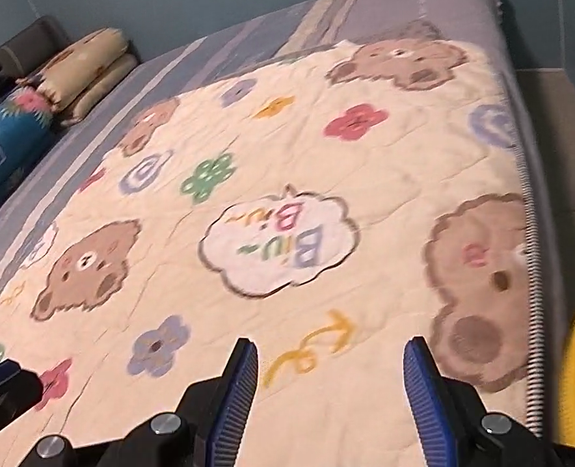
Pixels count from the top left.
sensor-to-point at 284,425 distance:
0.27 meters.
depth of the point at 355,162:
0.46 meters.
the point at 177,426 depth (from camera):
0.08 meters.
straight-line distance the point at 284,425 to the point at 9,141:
1.60 meters.
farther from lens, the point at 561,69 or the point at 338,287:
The point at 561,69.
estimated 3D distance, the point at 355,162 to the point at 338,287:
0.17 meters.
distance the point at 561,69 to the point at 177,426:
1.87 meters.
